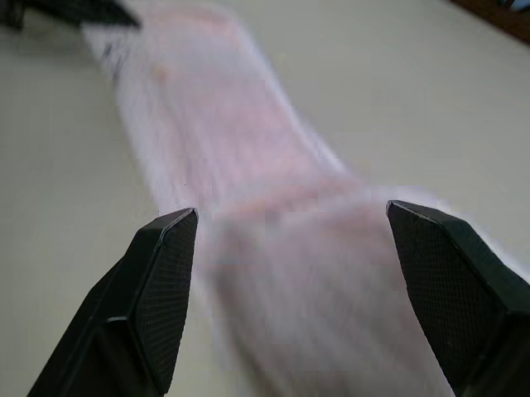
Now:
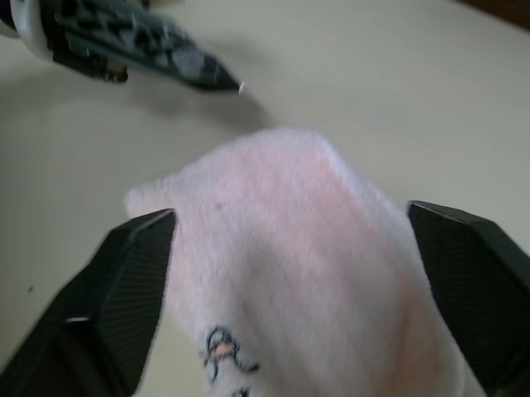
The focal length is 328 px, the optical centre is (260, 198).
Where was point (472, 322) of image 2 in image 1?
on the gripper
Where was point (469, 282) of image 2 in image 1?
on the gripper
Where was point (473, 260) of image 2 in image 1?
on the gripper
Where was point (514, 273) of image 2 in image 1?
on the gripper
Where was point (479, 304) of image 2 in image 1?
on the gripper
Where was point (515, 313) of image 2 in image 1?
on the gripper
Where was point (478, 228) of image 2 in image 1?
on the gripper
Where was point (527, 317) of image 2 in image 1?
on the gripper
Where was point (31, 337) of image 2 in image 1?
on the gripper
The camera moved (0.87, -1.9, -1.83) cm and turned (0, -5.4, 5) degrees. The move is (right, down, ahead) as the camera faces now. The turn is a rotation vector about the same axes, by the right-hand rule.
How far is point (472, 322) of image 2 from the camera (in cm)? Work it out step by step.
Same point in image 1: it moves with the camera, so can't triangulate
Estimated depth ≈ 7.2 cm
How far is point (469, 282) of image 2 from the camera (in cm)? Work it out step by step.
Same point in image 1: it moves with the camera, so can't triangulate
Estimated depth ≈ 7.3 cm
